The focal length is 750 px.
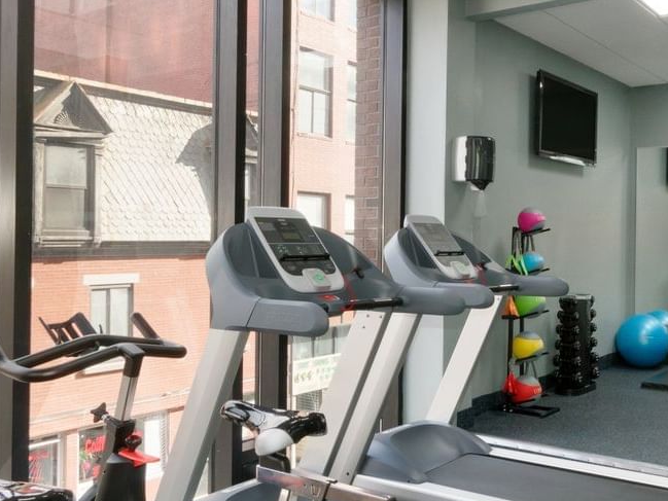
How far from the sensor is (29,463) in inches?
121

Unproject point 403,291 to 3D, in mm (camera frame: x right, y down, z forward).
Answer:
(283, 158, 2899)

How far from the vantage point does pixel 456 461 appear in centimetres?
379

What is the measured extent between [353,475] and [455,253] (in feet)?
3.81

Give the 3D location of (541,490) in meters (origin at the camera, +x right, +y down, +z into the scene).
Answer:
(0.95, 1.08, 3.31)

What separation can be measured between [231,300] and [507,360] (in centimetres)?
333

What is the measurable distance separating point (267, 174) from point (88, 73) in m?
1.04

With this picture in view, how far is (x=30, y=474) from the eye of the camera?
3.08 meters

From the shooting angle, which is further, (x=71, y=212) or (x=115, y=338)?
(x=71, y=212)

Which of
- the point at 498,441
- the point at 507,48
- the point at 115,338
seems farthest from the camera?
the point at 507,48

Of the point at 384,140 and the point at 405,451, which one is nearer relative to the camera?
the point at 405,451

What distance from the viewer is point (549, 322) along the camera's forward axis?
595cm

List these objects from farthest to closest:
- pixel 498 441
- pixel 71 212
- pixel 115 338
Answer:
pixel 498 441 → pixel 71 212 → pixel 115 338

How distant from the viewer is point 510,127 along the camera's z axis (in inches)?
214

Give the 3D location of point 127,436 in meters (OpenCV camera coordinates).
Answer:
(-0.53, 0.49, 2.08)

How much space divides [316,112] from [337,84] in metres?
0.26

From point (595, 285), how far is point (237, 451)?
153 inches

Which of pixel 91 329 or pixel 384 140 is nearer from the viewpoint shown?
pixel 91 329

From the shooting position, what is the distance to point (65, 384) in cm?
323

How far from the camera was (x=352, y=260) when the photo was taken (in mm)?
2941

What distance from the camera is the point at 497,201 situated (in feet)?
17.4

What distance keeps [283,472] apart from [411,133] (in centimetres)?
342

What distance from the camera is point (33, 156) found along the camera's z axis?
3.07m
